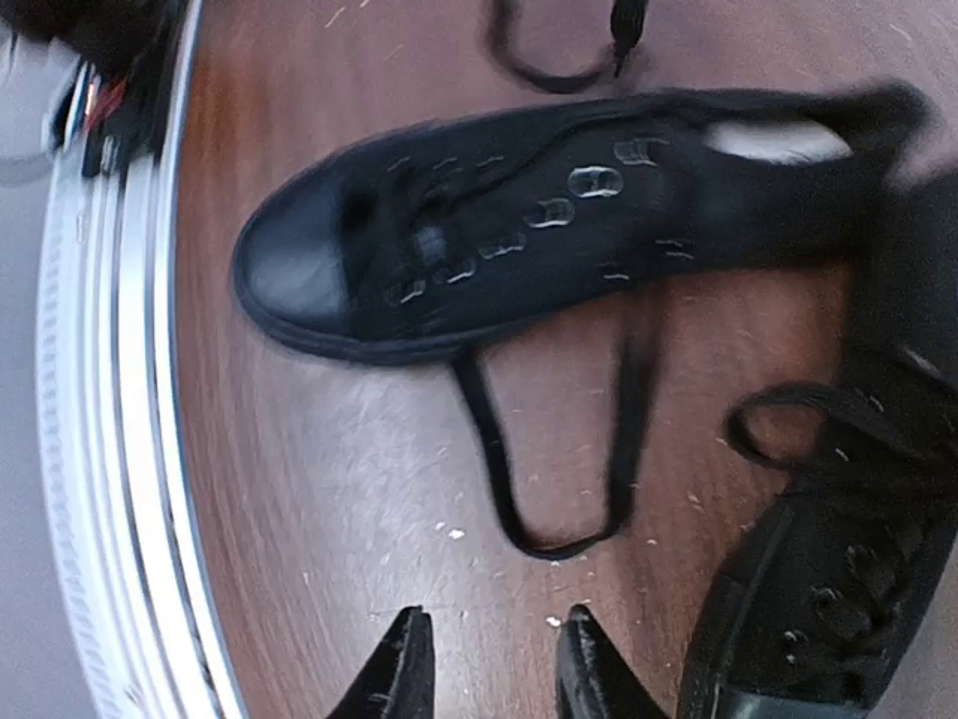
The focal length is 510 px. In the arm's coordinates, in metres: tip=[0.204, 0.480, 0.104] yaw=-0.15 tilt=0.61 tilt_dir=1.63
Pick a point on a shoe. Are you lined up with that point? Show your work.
Shoe: pixel (816, 605)
Where the gripper would land, going straight down: (529, 545)
Error right in the picture ≈ 0.092 m
Error up in the picture ≈ -0.018 m
Picture right, in the arm's axes = (cos(yaw), sin(yaw)) = (cos(-0.15), sin(-0.15)) = (0.989, -0.149)
Picture up, in the arm's axes = (-sin(yaw), cos(yaw)) = (0.149, 0.989)
Move = error right · picture right + error up · picture up = 0.092 · (0.989, -0.149) + (-0.018) · (0.149, 0.989) = (0.088, -0.032) m
Target = tip + move = (0.204, 0.480) + (0.088, -0.032) = (0.292, 0.448) m
Distance to move = √(0.088² + (-0.032)²) = 0.094 m
Lined up (within 0.02 m)? 0.094 ≥ 0.02, so no
